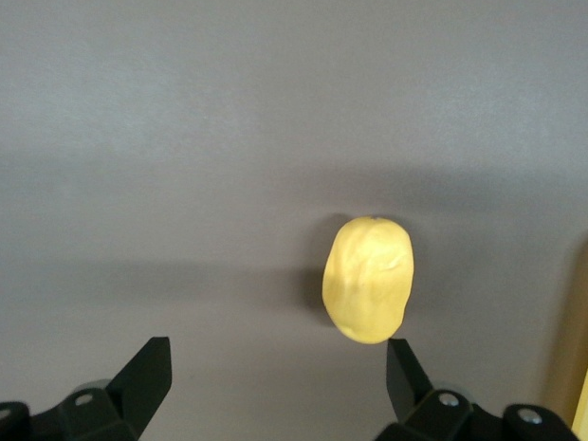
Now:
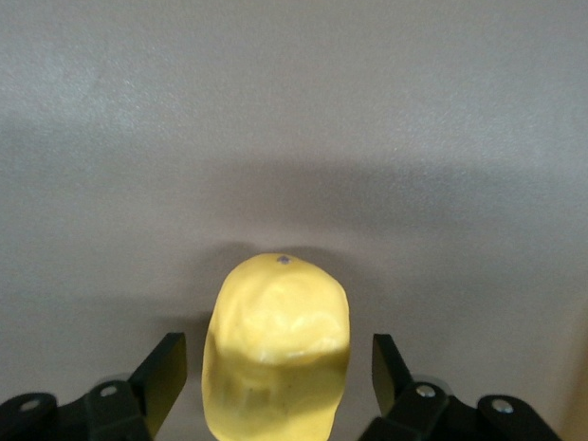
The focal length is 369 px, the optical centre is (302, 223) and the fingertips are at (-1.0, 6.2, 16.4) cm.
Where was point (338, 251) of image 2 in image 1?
[405, 218]
